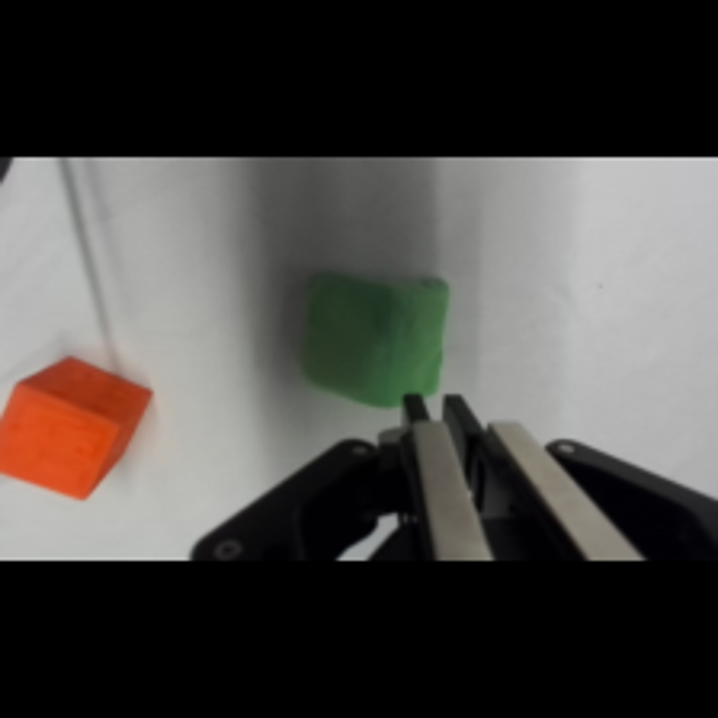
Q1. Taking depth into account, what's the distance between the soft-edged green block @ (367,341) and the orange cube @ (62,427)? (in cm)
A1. 17.4

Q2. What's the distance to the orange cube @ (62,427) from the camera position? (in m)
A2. 0.211

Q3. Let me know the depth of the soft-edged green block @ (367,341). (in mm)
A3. 230

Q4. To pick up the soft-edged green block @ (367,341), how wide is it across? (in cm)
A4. 8.6

